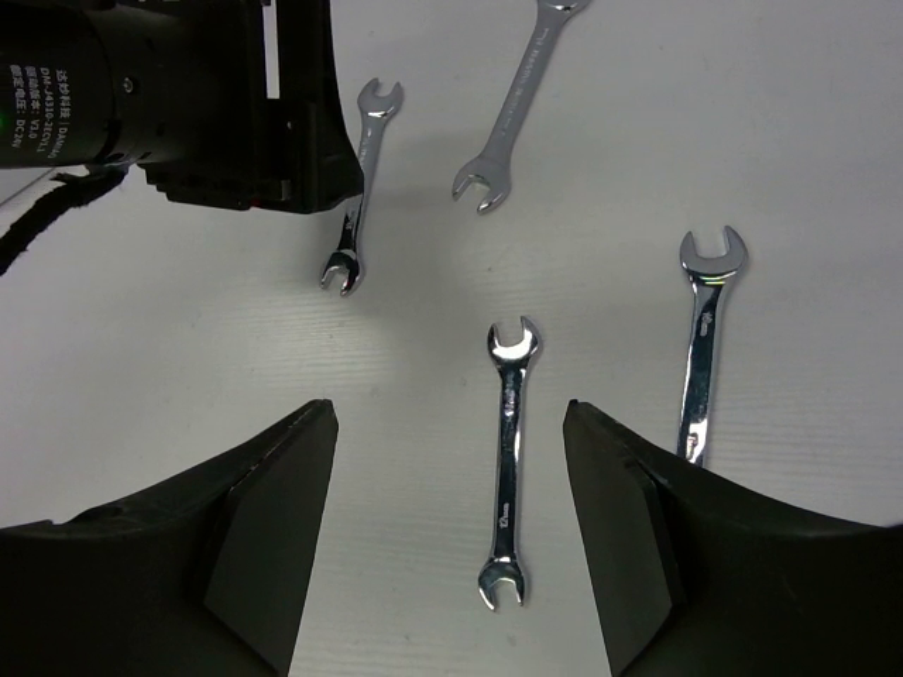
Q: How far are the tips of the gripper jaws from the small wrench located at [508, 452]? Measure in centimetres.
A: My estimate: 14.8 centimeters.
